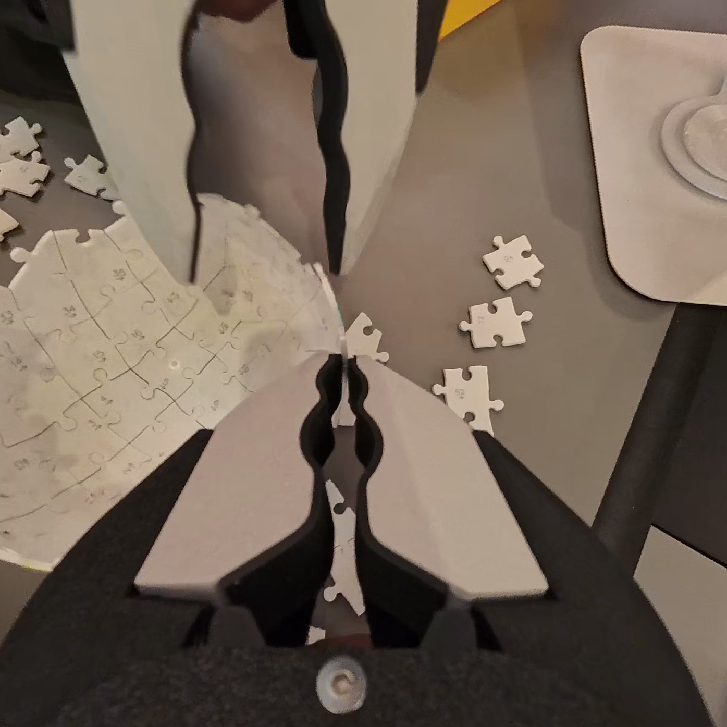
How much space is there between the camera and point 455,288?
0.802 ft

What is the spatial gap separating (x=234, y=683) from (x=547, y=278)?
9.98 inches

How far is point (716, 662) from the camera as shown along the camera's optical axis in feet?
0.594

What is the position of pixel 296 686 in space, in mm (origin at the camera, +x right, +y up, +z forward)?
(-8, -38, 46)

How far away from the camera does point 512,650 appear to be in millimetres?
54

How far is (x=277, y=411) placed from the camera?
0.098 metres

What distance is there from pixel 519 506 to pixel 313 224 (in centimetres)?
21.6

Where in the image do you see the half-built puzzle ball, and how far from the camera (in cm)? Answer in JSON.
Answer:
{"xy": [63, 380], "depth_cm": 16.4}

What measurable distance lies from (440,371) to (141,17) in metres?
0.176

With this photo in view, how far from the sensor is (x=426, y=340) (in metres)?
0.231

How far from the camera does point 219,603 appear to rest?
58 millimetres

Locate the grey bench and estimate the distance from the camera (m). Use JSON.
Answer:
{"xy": [469, 174], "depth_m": 0.277}

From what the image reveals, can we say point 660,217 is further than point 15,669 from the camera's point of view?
Yes

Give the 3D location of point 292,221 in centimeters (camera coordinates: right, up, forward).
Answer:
(-4.3, 8.3, 25.4)

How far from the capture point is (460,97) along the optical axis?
0.301m

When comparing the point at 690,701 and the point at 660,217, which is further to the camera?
the point at 660,217

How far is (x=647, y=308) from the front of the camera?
24.8 cm

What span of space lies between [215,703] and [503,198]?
285mm
